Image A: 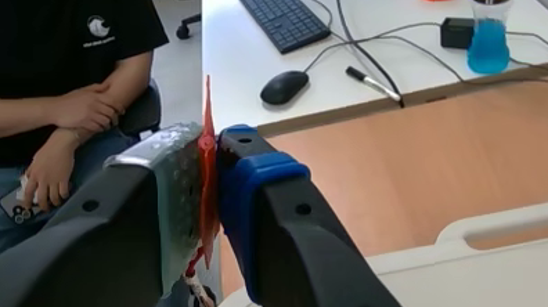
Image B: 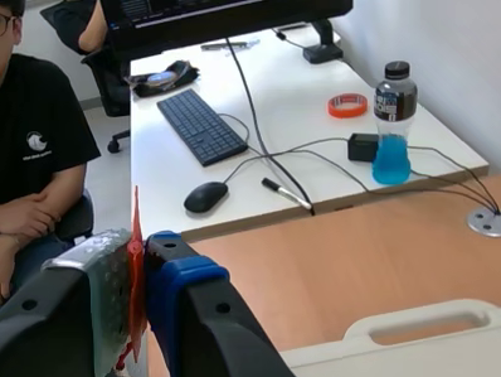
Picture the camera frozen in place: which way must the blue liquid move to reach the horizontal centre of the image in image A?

left

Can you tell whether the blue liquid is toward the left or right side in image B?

right

